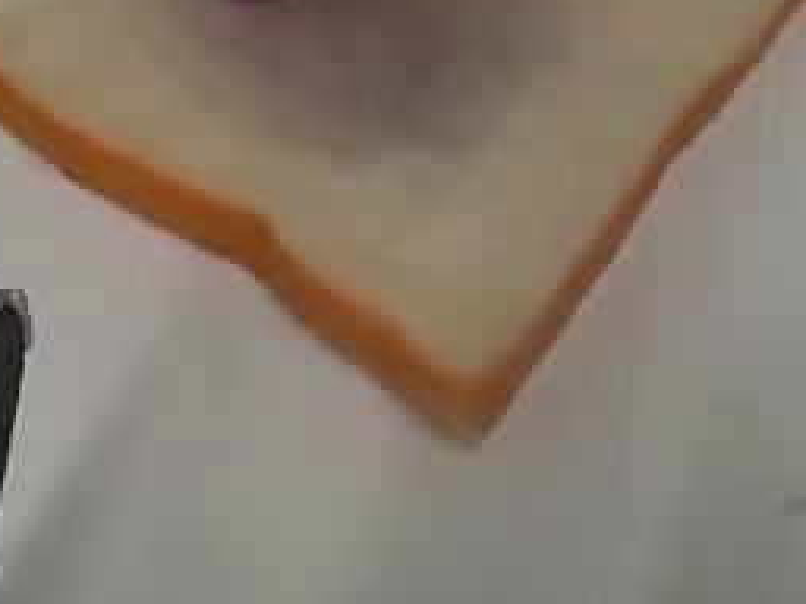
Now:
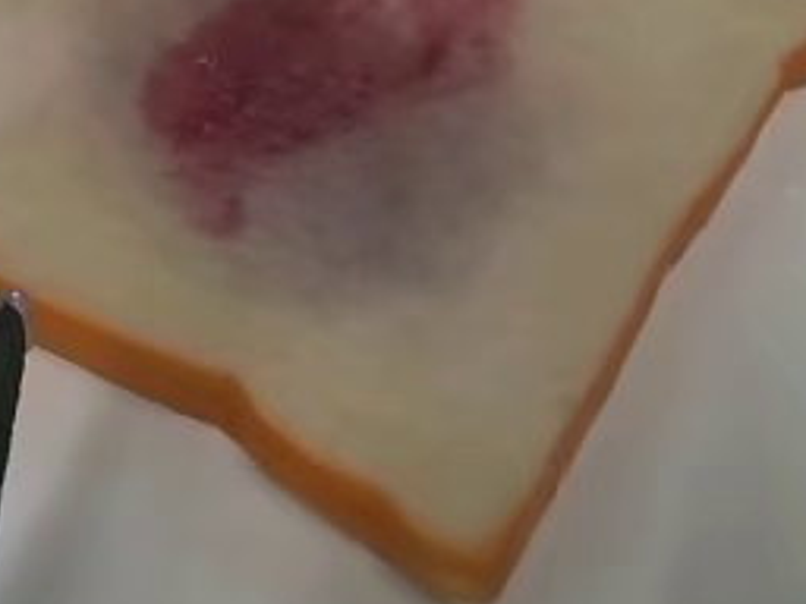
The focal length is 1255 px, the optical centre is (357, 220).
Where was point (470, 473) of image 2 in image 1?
[473, 313]
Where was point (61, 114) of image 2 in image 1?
out of view
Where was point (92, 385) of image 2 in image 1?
[130, 221]
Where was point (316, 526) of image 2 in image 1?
[327, 356]
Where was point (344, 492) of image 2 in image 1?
[355, 322]
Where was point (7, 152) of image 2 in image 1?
[64, 6]
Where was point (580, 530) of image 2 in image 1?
[572, 375]
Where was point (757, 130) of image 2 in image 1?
[772, 28]
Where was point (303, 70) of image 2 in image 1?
out of view
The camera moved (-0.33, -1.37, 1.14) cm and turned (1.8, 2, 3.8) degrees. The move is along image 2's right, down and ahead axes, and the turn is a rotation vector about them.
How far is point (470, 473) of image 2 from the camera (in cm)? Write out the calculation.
Match in image 1: (473, 313)
Lens distortion: small
Without the rotation = (473, 313) rotated by (-1.8, -2, -3.8) degrees = (436, 346)
Shift in y = 346 - 473 = -127 px
Pixels from centre = 346 - 220 = 126 px
Depth = (focal length * move down - pixels from centre * move ahead) / shift = (1255 * (-1.37) - 126 * 1.14) / (-127) = (-1719.35 - 143.64) / (-127) = -1862.99 / (-127) = 14.7 cm
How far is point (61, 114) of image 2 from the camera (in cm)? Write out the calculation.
Match in image 1: out of view, so can't triangulate
Estimated depth ~ 18.1 cm
